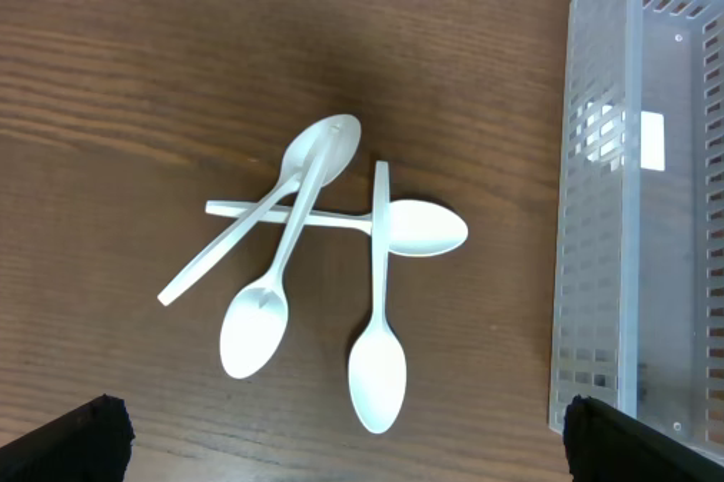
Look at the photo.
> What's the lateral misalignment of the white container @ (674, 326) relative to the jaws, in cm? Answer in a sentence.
The TCP must translate sideways to align with the white container, by 23.1 centimetres to the right.
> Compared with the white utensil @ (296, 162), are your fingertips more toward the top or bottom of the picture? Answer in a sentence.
The fingertips are nearer the bottom of the picture than the white utensil @ (296, 162).
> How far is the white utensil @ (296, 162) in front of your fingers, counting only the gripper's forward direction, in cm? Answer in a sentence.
To be level with the white utensil @ (296, 162), the gripper must still advance 22.7 centimetres.
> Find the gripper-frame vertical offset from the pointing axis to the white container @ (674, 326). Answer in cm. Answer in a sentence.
The TCP, moving up or down in gripper coordinates to center on the white container @ (674, 326), needs to go 11.1 centimetres down.
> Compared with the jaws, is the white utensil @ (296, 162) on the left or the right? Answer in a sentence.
From the hand's current position, the white utensil @ (296, 162) is to the left.
